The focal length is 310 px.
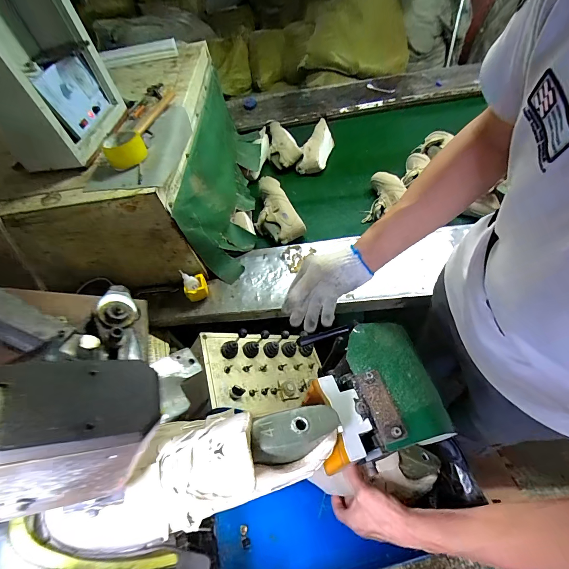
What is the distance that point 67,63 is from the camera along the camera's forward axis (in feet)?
2.573

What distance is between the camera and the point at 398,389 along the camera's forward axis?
417 millimetres

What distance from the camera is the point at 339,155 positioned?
1.290 meters

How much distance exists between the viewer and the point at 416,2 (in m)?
1.908

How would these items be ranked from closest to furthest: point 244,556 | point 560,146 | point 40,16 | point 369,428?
point 560,146 → point 369,428 → point 244,556 → point 40,16

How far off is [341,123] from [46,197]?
112.4cm

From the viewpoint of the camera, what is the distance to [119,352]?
1.164ft

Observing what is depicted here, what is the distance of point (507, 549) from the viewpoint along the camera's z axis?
0.359 metres

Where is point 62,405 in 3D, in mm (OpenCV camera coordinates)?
(-108, 59, 153)

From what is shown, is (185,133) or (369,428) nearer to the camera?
(369,428)

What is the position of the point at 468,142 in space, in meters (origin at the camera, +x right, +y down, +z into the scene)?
(0.250, -0.193, 0.427)

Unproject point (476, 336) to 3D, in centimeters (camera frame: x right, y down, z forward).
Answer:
(30.7, 8.3, 50.2)

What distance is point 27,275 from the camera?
34.00 inches

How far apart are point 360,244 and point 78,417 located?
0.423 meters

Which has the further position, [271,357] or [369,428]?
[271,357]

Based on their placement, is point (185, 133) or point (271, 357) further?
point (185, 133)

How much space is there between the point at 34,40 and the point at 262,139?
28.92 inches

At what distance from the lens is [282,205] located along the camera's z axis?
3.452 feet

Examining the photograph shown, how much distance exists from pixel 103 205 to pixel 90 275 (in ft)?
0.906

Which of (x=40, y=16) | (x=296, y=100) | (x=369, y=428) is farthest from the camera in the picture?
(x=296, y=100)

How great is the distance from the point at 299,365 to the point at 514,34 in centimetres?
73.0

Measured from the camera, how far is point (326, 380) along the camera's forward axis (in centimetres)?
41.2

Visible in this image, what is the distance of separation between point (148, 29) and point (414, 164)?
1.853 m
